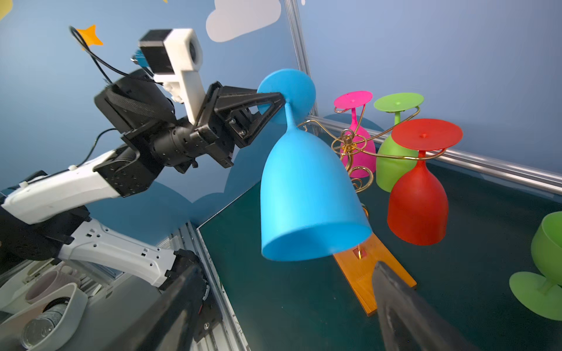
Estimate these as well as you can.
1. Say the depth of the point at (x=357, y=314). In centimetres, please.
41.3
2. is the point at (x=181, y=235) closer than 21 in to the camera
No
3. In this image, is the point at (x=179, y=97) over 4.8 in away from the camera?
Yes
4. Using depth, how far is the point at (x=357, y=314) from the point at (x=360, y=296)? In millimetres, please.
33
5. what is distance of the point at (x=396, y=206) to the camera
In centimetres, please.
31.4
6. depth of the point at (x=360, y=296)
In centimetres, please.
41.9
